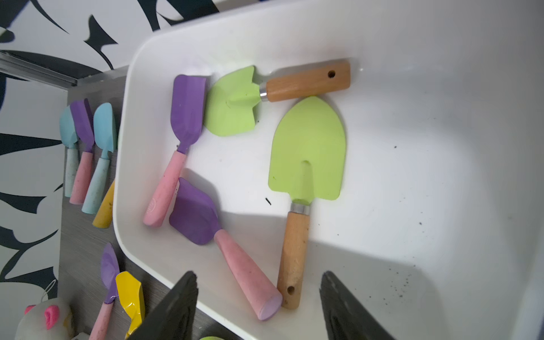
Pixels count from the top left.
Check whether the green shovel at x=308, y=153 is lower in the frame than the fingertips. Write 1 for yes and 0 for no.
0
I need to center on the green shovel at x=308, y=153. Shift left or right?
right
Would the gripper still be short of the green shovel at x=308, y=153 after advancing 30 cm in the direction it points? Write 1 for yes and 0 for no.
0
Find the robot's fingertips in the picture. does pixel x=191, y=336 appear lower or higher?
lower
